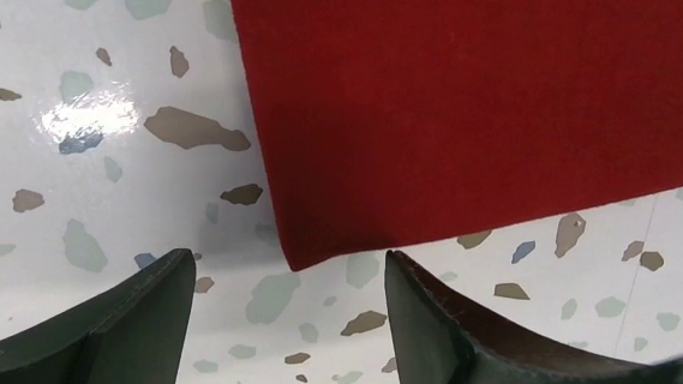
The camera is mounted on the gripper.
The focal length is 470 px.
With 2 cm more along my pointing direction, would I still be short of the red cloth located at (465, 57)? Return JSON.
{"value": true}
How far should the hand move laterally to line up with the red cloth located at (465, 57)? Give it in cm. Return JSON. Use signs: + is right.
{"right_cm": 5.3}
